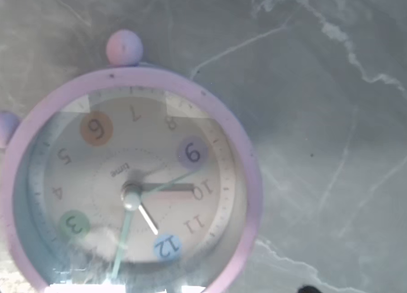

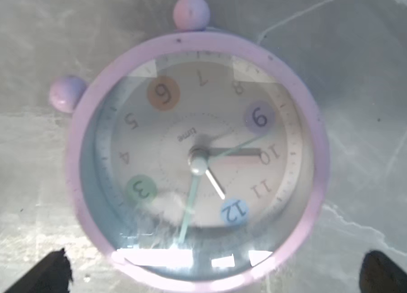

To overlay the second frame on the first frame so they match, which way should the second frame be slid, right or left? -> Left.
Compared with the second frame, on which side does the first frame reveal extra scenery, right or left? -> Right.
